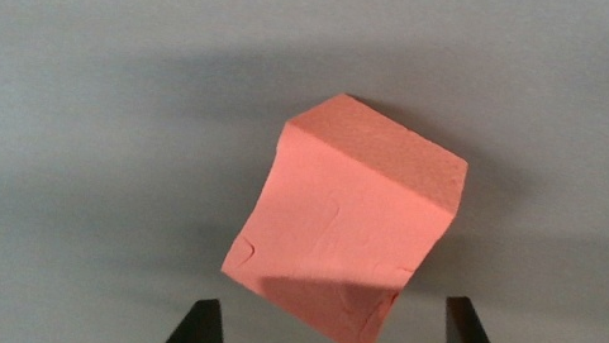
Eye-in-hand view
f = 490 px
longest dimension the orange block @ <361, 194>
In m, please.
Approximately 0.083m
